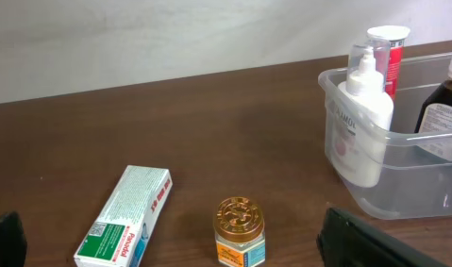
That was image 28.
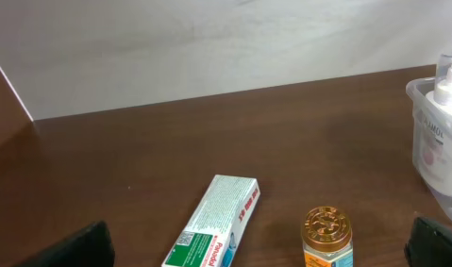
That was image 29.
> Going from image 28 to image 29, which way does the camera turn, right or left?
left
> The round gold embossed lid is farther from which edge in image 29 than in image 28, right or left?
left
